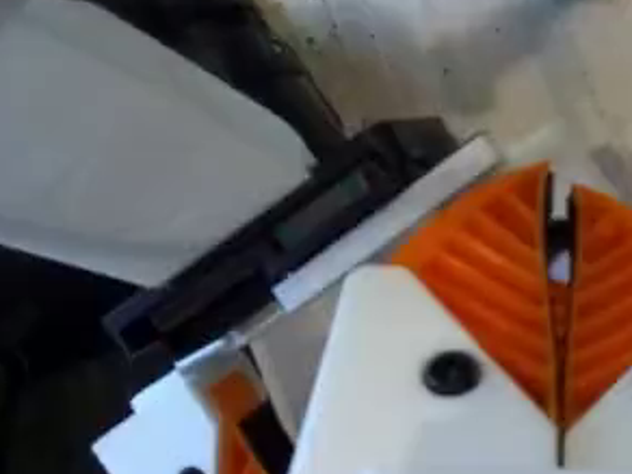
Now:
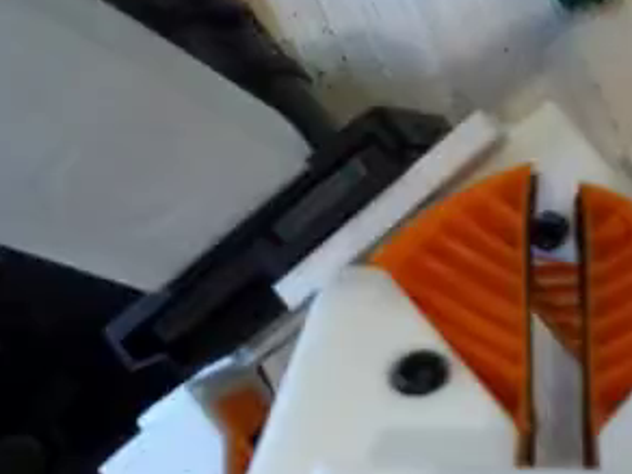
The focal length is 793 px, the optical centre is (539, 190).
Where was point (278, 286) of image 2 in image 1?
[277, 288]
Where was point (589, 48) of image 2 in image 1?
[581, 34]
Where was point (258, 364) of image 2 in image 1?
[247, 346]
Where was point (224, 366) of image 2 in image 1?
[214, 350]
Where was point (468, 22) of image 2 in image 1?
out of view
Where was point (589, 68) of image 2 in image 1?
[580, 54]
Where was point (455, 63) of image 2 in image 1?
[446, 39]
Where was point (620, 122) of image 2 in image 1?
[606, 110]
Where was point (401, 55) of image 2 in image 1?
[392, 26]
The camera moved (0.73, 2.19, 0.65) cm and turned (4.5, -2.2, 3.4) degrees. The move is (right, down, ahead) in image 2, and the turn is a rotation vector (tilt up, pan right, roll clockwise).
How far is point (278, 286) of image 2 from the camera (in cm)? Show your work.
In image 1: (277, 288)
Lens distortion: small
Corrected for the turn = (277, 288) rotated by (-4.5, 2.2, -3.4) degrees = (315, 365)
Disparity in y = 365 - 286 = 79 px
Pixels from centre = 365 - 190 = 175 px
Depth = (focal length * move down - pixels from centre * move ahead) / disparity = (793 * 2.19 - 175 * 0.65) / 79 = (1736.67 - 113.75) / 79 = 1622.92 / 79 = 20.5 cm
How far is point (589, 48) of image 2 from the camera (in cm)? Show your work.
In image 1: (581, 34)
Lens distortion: small
Corrected for the turn = (581, 34) rotated by (-4.5, 2.2, -3.4) degrees = (603, 94)
Disparity in y = 94 - 48 = 46 px
Pixels from centre = 94 - 190 = -96 px
Depth = (focal length * move down - pixels from centre * move ahead) / disparity = (793 * 2.19 - (-96) * 0.65) / 46 = (1736.67 - (-62.4)) / 46 = 1799.07 / 46 = 39.1 cm
